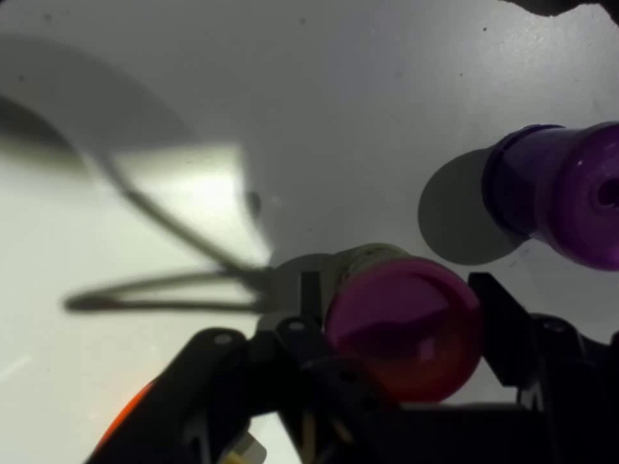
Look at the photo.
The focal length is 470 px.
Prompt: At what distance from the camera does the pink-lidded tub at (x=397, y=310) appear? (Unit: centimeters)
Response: 15.4

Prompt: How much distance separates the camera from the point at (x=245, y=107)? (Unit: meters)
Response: 0.186

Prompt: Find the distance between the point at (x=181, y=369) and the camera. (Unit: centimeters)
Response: 10.4

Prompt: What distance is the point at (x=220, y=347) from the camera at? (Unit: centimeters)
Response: 11.3

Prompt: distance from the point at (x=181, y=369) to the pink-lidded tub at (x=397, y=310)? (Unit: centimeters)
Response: 7.5

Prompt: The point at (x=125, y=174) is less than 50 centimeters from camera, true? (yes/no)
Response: yes

